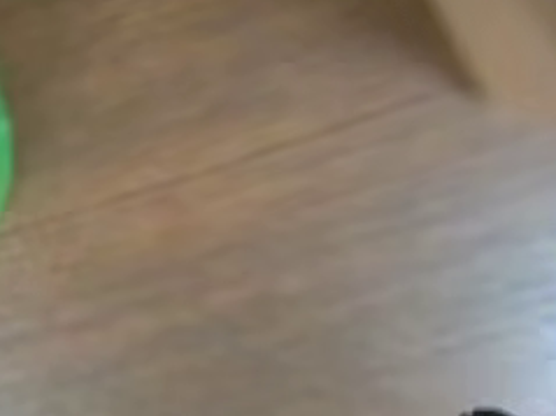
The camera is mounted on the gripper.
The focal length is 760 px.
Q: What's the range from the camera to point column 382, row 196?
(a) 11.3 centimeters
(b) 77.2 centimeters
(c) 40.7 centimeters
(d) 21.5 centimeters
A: (d) 21.5 centimeters
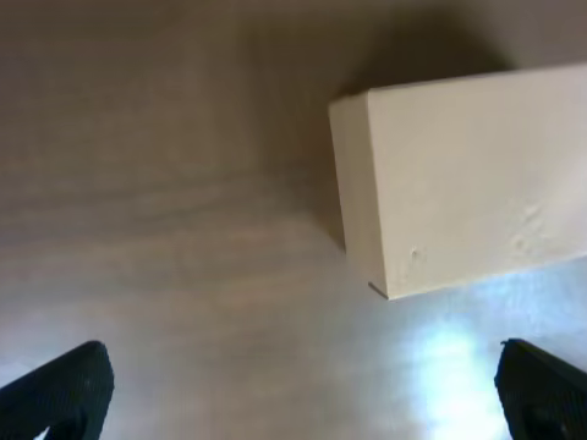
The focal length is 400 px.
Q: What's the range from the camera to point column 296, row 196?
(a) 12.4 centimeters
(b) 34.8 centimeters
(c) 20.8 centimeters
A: (b) 34.8 centimeters
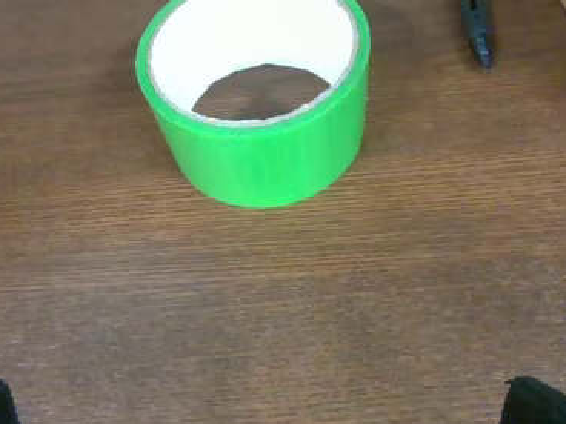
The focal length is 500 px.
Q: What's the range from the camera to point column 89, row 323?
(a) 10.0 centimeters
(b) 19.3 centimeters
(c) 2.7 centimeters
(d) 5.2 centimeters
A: (b) 19.3 centimeters
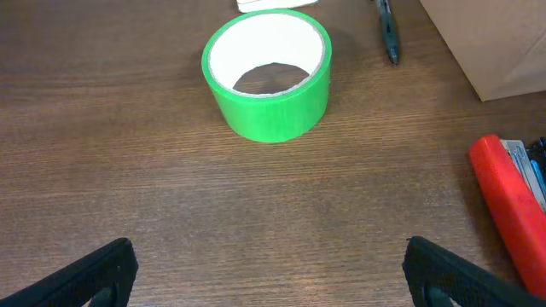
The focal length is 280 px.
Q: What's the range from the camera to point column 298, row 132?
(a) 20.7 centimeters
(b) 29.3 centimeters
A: (a) 20.7 centimeters
